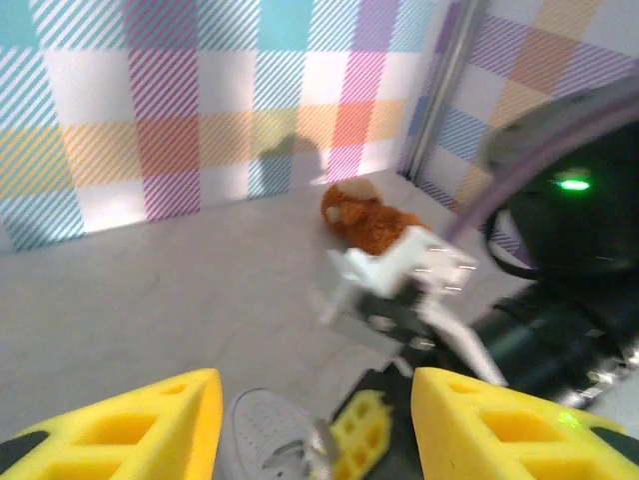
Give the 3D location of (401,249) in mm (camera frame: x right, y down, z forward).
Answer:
(33, 3, 146)

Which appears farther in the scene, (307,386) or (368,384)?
(307,386)

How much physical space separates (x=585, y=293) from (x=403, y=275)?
0.312 ft

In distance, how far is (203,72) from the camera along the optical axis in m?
0.538

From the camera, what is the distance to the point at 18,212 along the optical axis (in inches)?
19.75

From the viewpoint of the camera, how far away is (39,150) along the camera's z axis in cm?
47.6

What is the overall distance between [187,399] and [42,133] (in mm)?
524

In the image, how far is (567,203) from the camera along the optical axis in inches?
5.88

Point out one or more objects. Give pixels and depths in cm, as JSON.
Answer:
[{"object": "brown-and-white plush toy", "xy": [364, 216], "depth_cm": 59.3}]

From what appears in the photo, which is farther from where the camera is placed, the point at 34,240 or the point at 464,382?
the point at 34,240

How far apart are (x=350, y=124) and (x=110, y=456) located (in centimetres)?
74.7

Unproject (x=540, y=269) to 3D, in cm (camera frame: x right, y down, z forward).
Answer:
(10.3, 1.3, 17.7)

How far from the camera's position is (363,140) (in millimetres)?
799

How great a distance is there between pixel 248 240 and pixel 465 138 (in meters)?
0.513

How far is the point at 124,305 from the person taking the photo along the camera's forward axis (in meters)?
0.485

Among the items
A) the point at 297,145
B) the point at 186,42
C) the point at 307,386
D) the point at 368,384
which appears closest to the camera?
the point at 368,384

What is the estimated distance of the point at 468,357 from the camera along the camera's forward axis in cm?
16.0

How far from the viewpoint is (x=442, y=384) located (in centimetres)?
7.9
